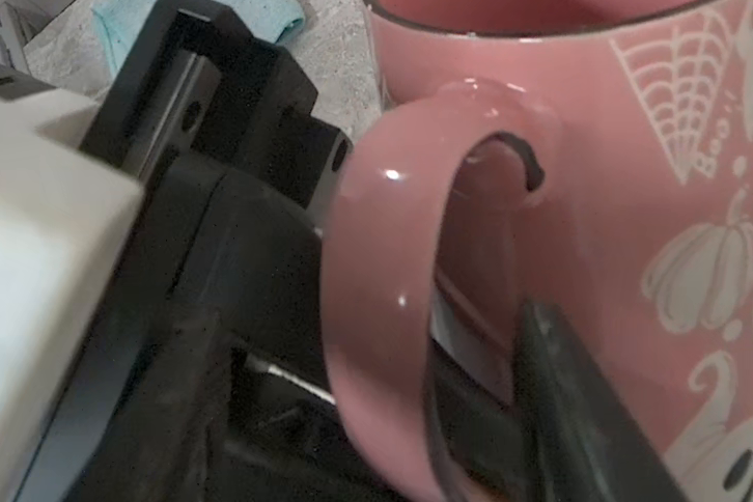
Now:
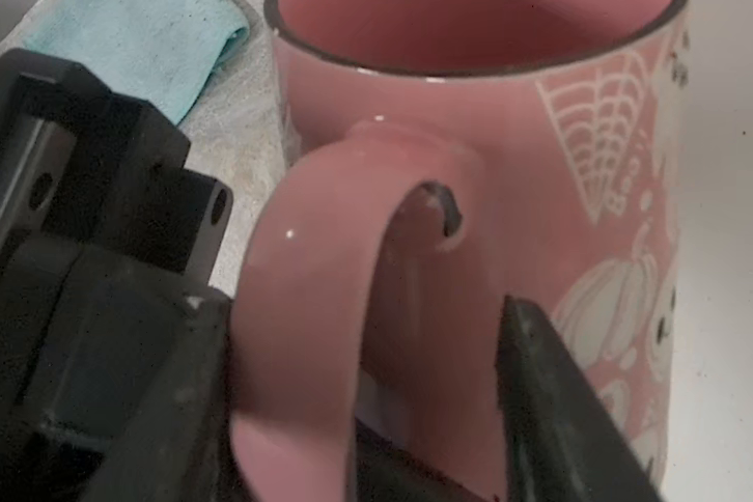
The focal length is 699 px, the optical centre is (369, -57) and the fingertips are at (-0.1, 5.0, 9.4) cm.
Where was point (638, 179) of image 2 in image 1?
[729, 143]
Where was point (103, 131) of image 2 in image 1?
[245, 71]
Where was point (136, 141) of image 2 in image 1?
[272, 83]
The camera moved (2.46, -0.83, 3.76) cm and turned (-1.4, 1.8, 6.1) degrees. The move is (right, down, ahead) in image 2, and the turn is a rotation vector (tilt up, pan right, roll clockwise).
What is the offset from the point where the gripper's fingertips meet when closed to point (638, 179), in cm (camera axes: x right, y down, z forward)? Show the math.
Match in image 1: (729, 143)
Lens distortion: small
Without the rotation = (729, 143) rotated by (1.4, -1.8, -6.1) degrees = (717, 84)
Parallax in y = 84 - 179 = -95 px
Pixels from centre = 84 - (-57) = 141 px
Depth = (focal length * move down - pixels from centre * move ahead) / parallax = (699 * (-0.83) - 141 * 3.76) / (-95) = (-580.17 - 530.16) / (-95) = -1110.33 / (-95) = 11.7 cm
Right of the camera ≈ 4.5 cm
Down from the camera ≈ 3.7 cm
Offset = (right, down, depth) - fingertips = (4.5, 3.7, 11.7) - (-0.1, 5.0, 9.4) = (4.6, -1.3, 2.3) cm
Between the fingers? no
